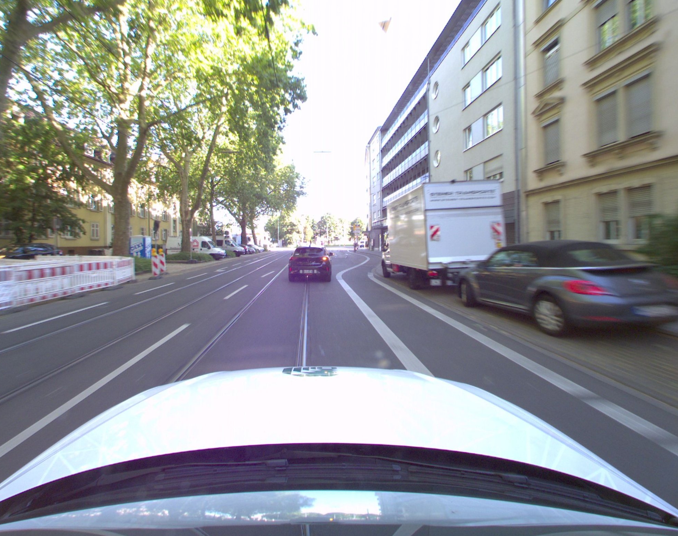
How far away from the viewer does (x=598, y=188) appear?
42.3 ft

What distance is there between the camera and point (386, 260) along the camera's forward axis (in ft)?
48.9

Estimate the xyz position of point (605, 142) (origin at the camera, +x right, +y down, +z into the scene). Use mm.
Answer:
(9393, -4475, 12644)

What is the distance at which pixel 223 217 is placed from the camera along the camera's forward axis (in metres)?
64.8

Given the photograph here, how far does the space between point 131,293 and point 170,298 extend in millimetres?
2178

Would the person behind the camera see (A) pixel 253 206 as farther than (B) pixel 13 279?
Yes

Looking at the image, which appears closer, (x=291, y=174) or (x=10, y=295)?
(x=10, y=295)

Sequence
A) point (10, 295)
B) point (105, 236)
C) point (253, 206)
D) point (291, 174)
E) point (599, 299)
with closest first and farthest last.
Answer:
point (599, 299), point (10, 295), point (105, 236), point (253, 206), point (291, 174)

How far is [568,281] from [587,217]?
10.1 meters

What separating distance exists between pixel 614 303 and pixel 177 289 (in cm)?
1116

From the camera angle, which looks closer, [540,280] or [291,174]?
[540,280]

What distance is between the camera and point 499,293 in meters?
7.08

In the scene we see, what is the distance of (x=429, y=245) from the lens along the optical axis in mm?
9542

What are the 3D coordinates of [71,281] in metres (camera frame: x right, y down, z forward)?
(-8.38, 0.41, 9.65)

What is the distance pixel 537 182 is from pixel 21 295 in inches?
768

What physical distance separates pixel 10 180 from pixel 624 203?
101 feet

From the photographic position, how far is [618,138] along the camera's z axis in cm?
1209

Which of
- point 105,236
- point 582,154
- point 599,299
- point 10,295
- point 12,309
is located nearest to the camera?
point 599,299

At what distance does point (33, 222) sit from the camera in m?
21.7

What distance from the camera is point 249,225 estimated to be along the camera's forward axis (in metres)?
67.7

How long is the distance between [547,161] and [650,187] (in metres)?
4.80

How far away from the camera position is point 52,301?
907cm

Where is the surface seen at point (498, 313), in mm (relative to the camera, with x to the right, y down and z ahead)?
(3245, 884, 7421)
